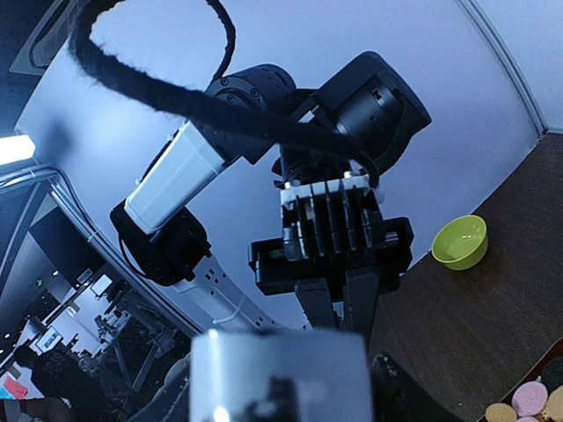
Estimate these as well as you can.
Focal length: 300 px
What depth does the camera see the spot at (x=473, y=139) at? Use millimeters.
About 572 millimeters
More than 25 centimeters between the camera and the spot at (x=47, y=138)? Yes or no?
Yes
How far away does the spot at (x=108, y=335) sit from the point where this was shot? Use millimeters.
About 3061 millimeters
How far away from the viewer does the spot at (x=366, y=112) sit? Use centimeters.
About 18.3 centimeters
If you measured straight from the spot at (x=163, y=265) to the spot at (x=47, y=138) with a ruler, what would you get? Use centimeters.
About 55.8 centimeters
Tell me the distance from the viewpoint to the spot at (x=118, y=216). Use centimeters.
About 32.4 centimeters
